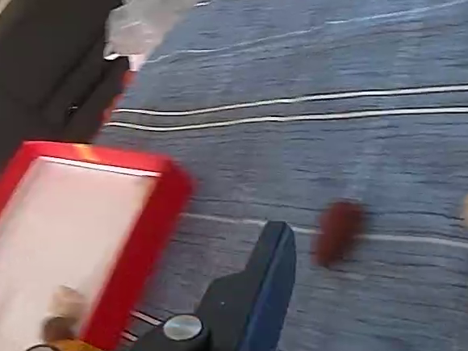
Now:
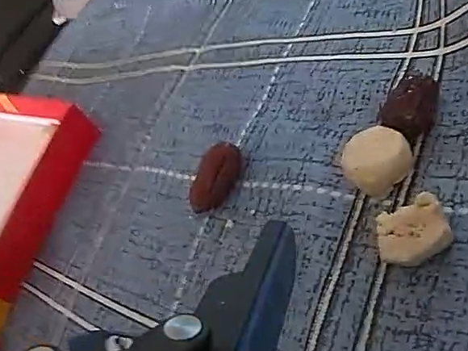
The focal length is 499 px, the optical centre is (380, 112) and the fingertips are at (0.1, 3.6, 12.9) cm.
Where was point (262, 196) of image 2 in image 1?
[385, 248]
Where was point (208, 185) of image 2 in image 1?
[329, 239]
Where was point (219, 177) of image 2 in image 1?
[339, 231]
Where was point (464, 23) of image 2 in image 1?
out of view
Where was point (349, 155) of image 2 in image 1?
out of view
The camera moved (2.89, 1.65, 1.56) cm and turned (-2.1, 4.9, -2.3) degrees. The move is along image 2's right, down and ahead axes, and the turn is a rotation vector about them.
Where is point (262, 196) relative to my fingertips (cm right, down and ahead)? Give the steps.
Same point in image 1: (385, 248)
Lens distortion: small
With the camera's turn undone = (385, 248) rotated by (2.1, -4.9, 2.3) degrees = (337, 228)
Parallax in x = 337 − 262 = 75 px
Pixels from centre = 337 − 380 = -43 px
Depth = (focal length × move right − pixels from centre × move ahead) / parallax = (499 × 2.89 − (-43) × 1.56) / 75 = (1442.11 − (-67.08)) / 75 = 1509.19 / 75 = 20.1 cm
Right of the camera ≈ -4.9 cm
Down from the camera ≈ 3.5 cm
From the fingertips = (right, down, depth) − fingertips = (-4.9, 3.5, 20.1) − (0.1, 3.6, 12.9) = (-5.0, -0.1, 7.2) cm
Between the fingers? no
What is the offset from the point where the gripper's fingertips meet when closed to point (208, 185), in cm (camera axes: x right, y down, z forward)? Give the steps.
Same point in image 1: (329, 239)
Lens distortion: too large to triangulate
Depth ≈ 19.4 cm
Right of the camera ≈ -7.0 cm
Down from the camera ≈ 3.0 cm
From the fingertips = (right, down, depth) − fingertips = (-7.0, 3.0, 19.4) − (0.1, 3.6, 12.9) = (-7.1, -0.6, 6.5) cm
Between the fingers? no
